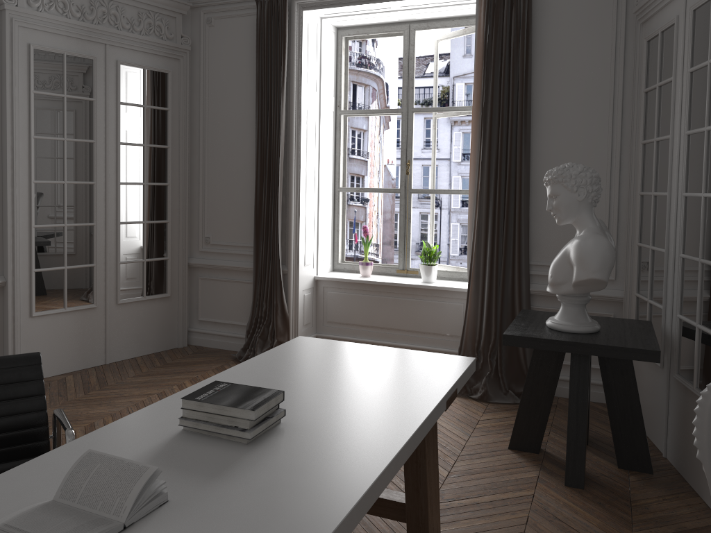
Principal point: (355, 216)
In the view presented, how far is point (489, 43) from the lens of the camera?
4551mm

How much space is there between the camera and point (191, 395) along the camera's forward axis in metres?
1.91

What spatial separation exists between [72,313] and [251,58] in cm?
260

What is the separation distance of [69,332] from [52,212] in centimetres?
96

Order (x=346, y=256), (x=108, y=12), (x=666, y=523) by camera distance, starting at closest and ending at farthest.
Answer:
1. (x=666, y=523)
2. (x=108, y=12)
3. (x=346, y=256)

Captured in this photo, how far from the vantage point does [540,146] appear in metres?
4.52

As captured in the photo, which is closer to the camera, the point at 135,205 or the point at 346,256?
the point at 135,205

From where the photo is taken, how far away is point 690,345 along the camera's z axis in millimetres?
3222

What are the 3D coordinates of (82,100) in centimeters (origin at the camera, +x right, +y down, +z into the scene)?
(-216, -91, 485)

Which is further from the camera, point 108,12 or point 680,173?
point 108,12

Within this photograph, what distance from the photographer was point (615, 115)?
4.32 metres

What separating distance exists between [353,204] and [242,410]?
22.8 feet

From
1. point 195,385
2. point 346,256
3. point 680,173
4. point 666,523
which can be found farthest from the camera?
point 346,256

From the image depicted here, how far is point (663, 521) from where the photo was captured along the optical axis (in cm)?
282

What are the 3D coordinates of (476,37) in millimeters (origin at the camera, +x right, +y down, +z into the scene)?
(902, -1337, 4568)

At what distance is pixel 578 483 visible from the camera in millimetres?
3124

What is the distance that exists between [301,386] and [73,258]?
3.24 meters

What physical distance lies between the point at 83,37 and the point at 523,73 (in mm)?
3389

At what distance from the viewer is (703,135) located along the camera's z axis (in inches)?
123

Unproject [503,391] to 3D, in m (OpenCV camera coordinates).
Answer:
(1.07, 1.26, 4.44)

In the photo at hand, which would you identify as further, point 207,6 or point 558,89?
point 207,6

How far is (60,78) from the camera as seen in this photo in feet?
15.4

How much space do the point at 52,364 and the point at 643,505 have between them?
4.15 meters
